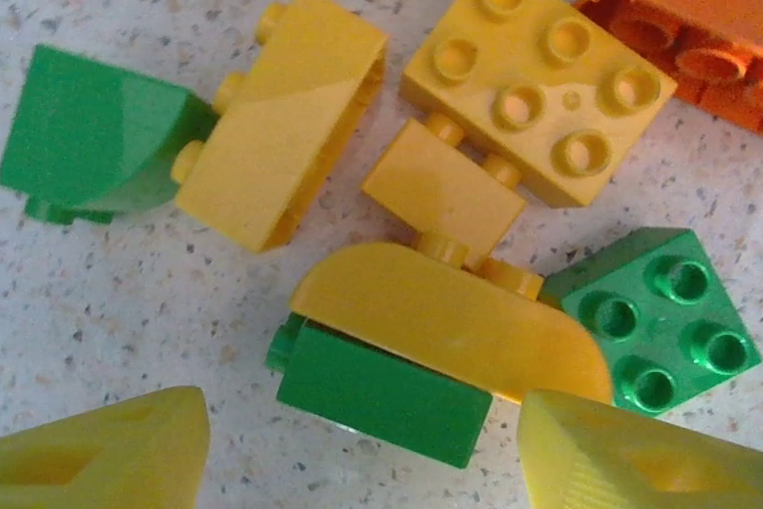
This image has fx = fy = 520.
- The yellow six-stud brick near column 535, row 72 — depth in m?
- 0.105 m
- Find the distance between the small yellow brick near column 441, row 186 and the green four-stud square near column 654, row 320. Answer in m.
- 0.051 m
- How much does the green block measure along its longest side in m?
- 0.042 m
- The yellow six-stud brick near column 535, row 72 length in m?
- 0.047 m
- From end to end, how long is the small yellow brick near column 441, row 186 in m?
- 0.031 m
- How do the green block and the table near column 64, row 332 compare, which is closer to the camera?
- the green block
